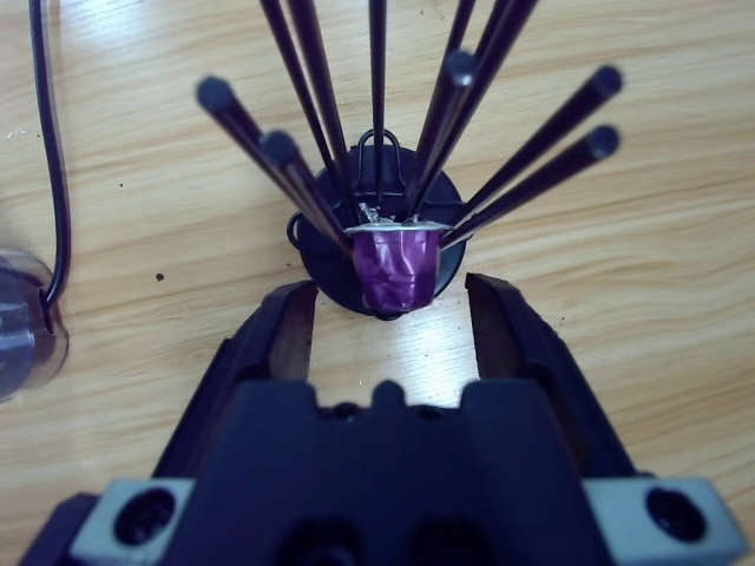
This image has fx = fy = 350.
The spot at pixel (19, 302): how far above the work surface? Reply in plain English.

Relative to the work surface, the height of the spot at pixel (19, 302) is 2.9 cm.

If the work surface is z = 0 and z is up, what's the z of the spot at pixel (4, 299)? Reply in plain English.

Relative to the work surface, the height of the spot at pixel (4, 299) is 3.7 cm.

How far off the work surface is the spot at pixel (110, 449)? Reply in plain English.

Measured up from the work surface, the spot at pixel (110, 449) is at 0.0 cm.

